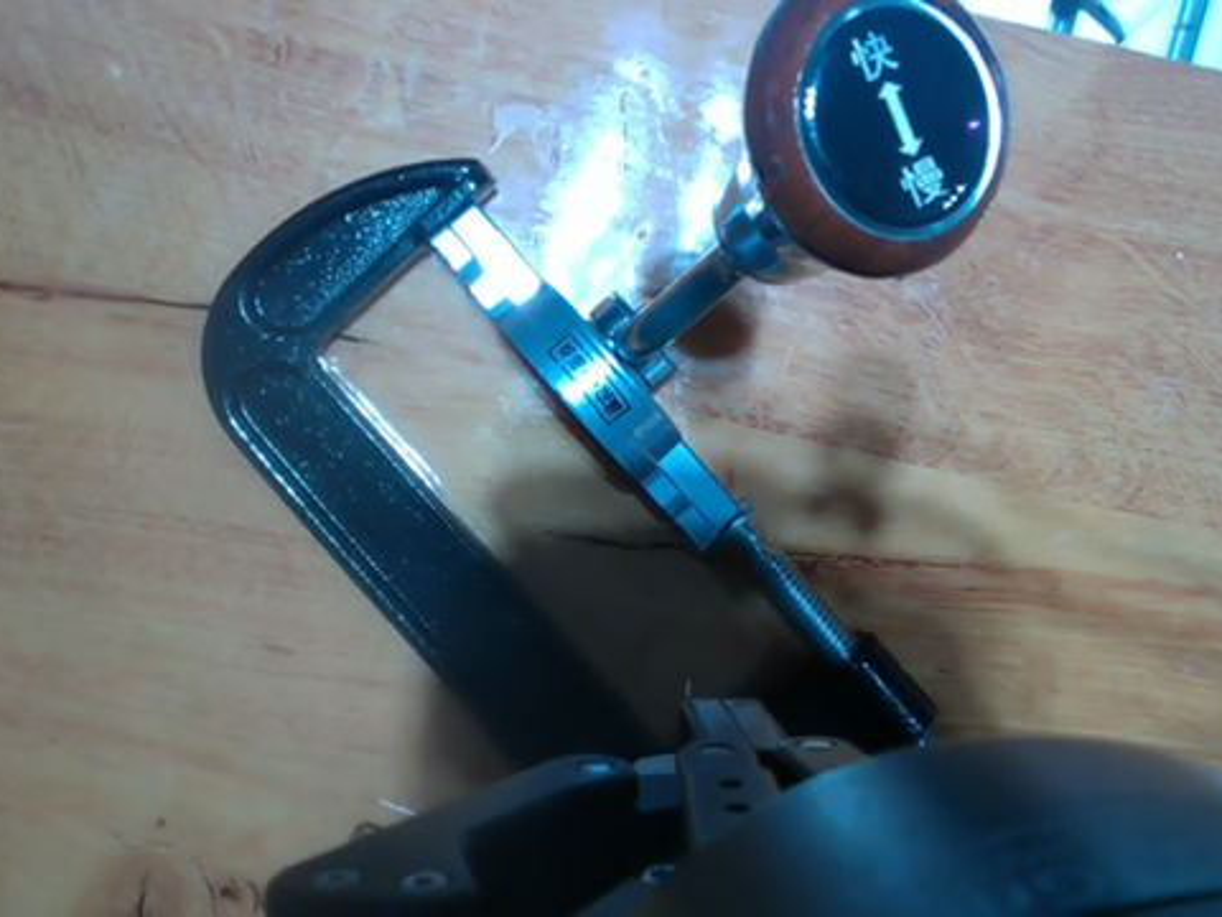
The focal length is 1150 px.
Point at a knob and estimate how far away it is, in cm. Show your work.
Location: (877, 100)
Edge pixels: (747, 138), (1004, 138)
Size in pixels = 1004 - 747 = 257 px
Physical size ~ 3.9 cm
Depth = focal length * physical size / size in pixels = 1150 * 3.9 / 257 = 17.5 cm
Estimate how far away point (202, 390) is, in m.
0.449
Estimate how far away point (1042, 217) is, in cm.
43.0
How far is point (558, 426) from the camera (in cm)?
44.5
